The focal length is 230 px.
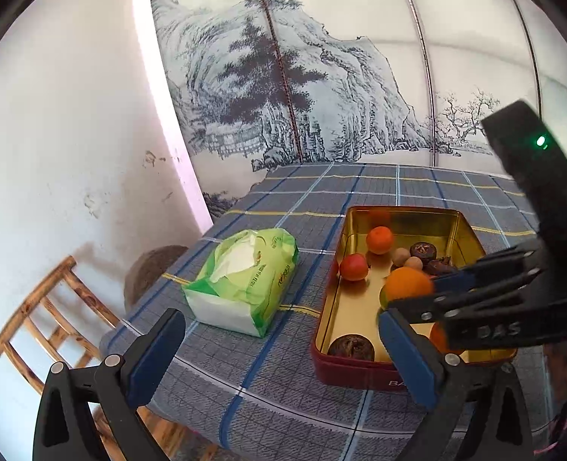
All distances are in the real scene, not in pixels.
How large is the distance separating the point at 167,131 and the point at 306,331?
1019 millimetres

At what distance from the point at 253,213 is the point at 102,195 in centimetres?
61.6

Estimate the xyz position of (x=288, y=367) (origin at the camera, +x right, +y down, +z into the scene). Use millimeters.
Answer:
(5, 124, 185)

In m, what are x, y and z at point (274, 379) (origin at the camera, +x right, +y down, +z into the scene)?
(-0.008, 0.132, 0.175)

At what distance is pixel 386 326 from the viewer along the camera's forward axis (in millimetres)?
96

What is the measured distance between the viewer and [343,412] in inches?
5.43

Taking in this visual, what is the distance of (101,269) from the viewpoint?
63.8 centimetres

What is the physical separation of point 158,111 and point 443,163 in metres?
1.17

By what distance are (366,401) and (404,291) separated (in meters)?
0.10

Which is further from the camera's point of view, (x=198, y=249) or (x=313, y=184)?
(x=313, y=184)

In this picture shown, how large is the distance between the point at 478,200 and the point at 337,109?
522 mm

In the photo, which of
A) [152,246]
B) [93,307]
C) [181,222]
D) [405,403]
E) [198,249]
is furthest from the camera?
[181,222]

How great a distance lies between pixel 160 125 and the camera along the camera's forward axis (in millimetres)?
858

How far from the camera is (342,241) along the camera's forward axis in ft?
0.88

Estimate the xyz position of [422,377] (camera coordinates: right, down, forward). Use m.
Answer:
(0.049, 0.051, 0.059)

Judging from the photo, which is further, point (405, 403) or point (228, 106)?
point (228, 106)

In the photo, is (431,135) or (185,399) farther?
(431,135)

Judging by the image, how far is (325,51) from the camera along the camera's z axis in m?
0.58

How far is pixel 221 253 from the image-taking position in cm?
25.8

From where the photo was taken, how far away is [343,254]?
27.3 cm

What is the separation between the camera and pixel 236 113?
30.76 inches

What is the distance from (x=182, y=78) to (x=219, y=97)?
0.20m

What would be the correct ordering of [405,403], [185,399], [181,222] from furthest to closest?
[181,222] → [185,399] → [405,403]
